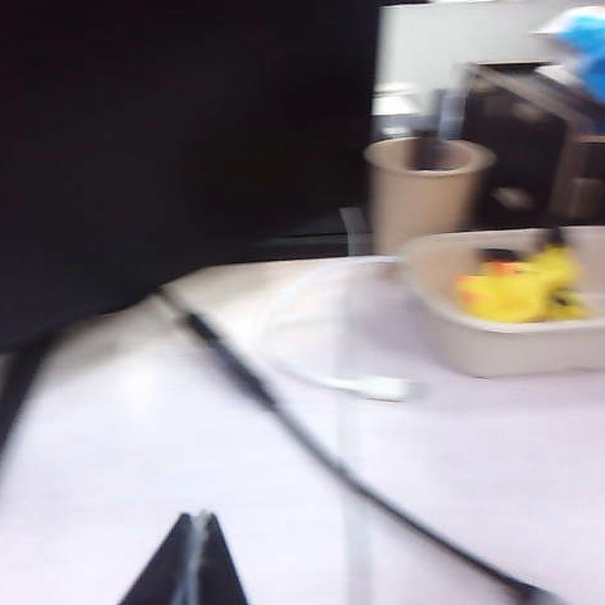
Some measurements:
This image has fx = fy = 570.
What lateral offset do the fingertips have to make up to be aligned with the box @ column 511, row 347?
a: left by 143 mm
b: right by 143 mm
b
left or right for the dolls @ column 517, row 288
a: left
b: right
b
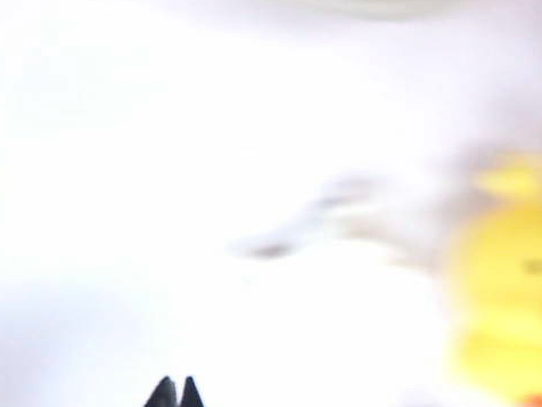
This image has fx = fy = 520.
What lateral offset do the fingertips have to make up to be aligned with the blurred yellow duck @ column 525, row 287?
a: right by 94 mm
b: left by 94 mm
a
